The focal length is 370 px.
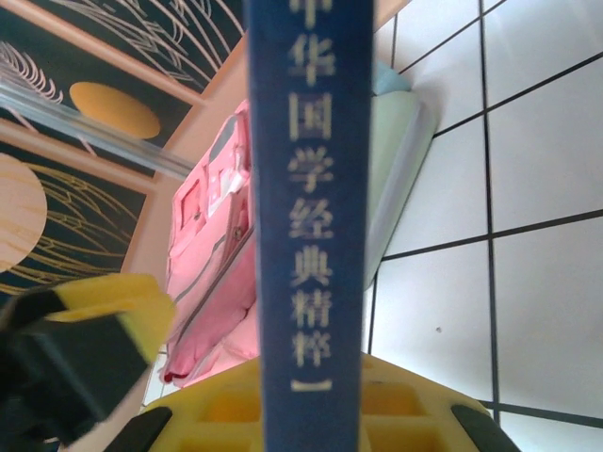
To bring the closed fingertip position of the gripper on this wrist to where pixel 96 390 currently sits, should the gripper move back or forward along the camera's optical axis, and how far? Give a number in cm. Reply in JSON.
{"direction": "forward", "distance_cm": 9.4}

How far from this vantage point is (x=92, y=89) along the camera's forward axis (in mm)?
711

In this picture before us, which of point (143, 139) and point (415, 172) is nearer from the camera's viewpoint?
point (415, 172)

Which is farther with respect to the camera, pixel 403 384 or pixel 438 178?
pixel 438 178

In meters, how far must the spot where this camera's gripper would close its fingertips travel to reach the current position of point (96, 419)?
0.16

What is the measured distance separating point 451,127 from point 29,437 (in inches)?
13.08

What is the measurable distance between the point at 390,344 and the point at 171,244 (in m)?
0.47

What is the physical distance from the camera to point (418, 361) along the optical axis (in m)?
0.25

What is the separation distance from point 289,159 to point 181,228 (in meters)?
0.63

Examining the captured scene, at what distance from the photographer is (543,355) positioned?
19.1 centimetres

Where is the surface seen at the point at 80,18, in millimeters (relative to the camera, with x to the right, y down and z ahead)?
(-334, -321, 559)

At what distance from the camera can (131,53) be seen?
608mm

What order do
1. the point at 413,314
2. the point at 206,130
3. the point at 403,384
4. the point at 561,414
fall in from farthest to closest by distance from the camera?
the point at 206,130 → the point at 413,314 → the point at 561,414 → the point at 403,384

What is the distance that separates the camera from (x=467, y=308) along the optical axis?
0.23 metres

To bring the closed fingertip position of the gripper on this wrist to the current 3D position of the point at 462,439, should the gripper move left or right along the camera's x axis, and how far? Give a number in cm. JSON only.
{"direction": "right", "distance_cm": 2.1}

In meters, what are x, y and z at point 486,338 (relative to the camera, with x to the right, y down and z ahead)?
(0.109, 0.064, 0.218)

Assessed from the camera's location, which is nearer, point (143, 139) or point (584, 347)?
point (584, 347)

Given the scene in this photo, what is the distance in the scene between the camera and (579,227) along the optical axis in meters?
0.20

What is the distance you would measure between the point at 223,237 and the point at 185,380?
16.3 cm

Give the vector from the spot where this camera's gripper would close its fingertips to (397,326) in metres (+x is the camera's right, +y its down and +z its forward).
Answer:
(0.069, 0.037, 0.183)

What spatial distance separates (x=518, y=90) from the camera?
25.7cm

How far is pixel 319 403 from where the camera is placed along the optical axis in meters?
0.05

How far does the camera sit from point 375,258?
30.5 cm

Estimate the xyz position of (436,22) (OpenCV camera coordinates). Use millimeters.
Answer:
(132, -202, 358)

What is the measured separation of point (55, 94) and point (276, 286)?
90.2cm

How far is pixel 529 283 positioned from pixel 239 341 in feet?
0.82

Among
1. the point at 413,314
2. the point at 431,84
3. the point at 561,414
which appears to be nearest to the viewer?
the point at 561,414
